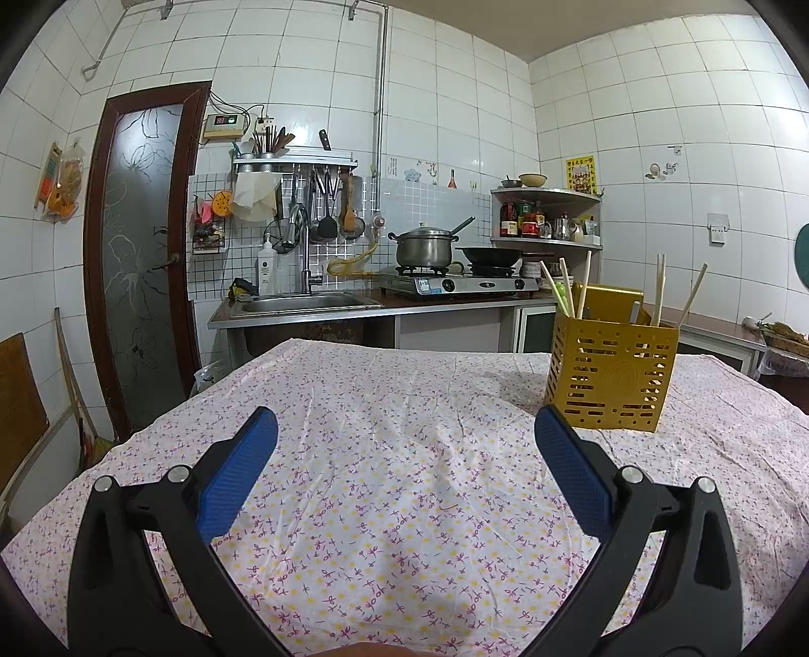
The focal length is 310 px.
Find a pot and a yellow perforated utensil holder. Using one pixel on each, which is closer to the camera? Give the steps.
Pot: pixel (419, 247), depth ~ 129.4 cm
Yellow perforated utensil holder: pixel (611, 370), depth ~ 29.3 cm
Comparison: 29.3 < 129.4
Closer: yellow perforated utensil holder
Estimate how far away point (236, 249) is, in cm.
128.9
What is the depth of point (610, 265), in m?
1.68
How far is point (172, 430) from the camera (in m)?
0.25
